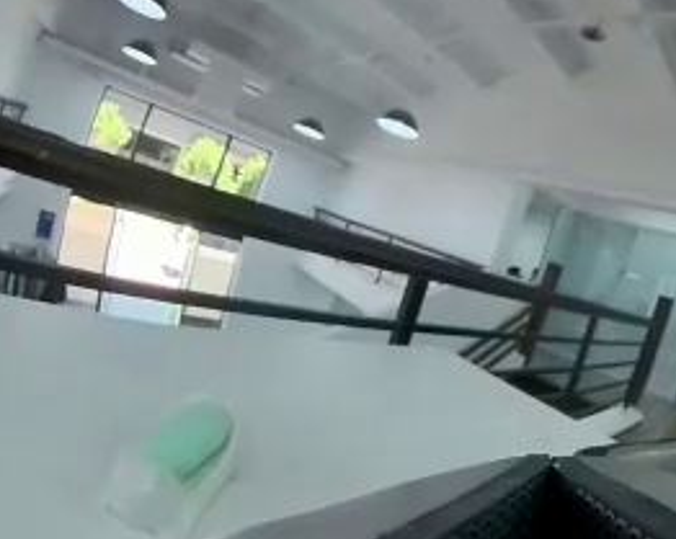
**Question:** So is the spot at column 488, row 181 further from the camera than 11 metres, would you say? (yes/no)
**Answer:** no

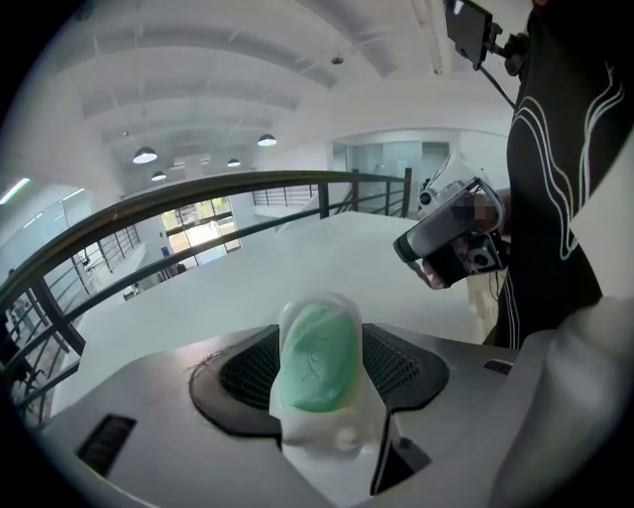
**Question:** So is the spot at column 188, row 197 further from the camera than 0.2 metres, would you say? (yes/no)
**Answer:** yes

